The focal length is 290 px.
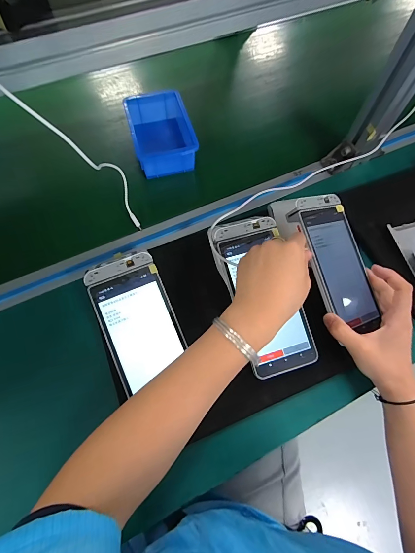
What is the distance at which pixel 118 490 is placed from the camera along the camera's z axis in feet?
0.73

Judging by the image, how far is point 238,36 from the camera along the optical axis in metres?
0.67

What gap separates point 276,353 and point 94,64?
22.68 inches

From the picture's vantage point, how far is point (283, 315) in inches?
10.64

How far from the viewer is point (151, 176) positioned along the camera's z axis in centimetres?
47.8

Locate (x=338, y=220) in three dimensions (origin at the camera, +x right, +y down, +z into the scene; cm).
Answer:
(17.2, -7.4, 38.1)

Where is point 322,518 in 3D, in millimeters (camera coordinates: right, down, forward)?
(360, 760, 912)

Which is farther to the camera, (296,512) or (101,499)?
(296,512)

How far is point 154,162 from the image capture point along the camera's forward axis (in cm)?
46.0

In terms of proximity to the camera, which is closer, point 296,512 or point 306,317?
point 306,317

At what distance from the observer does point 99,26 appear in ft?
1.63

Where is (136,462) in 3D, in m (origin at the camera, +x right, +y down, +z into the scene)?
(-0.056, 0.146, 0.228)

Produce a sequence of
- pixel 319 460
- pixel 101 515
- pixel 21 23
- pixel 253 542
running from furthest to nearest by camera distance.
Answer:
1. pixel 319 460
2. pixel 21 23
3. pixel 253 542
4. pixel 101 515

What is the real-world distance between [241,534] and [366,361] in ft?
0.66

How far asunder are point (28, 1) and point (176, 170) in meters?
0.25

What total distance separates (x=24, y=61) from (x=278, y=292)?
1.779 ft

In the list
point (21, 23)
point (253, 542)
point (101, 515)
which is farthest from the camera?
point (21, 23)

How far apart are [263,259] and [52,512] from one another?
25.6 centimetres

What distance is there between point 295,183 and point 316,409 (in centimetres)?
33.1

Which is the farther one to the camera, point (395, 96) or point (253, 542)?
point (395, 96)

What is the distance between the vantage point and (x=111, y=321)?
0.33 m

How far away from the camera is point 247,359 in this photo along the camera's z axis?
26.3 cm

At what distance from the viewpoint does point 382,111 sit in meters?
0.41
